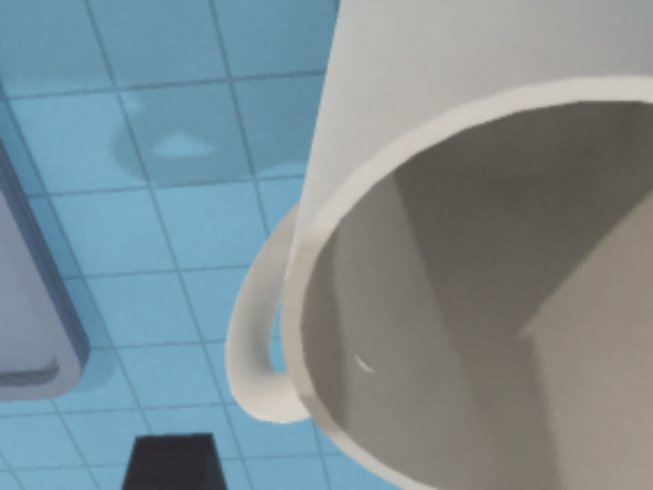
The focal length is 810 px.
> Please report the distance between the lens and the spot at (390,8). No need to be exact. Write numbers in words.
one hundred thirty-nine millimetres
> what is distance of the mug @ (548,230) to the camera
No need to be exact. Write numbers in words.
two hundred five millimetres
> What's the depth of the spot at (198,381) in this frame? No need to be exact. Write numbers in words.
two hundred ninety-six millimetres
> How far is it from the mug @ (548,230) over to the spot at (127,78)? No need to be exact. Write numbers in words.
one hundred twenty millimetres
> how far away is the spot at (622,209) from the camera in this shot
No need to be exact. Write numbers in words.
one hundred ninety-three millimetres
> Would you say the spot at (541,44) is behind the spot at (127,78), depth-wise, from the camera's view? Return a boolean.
false
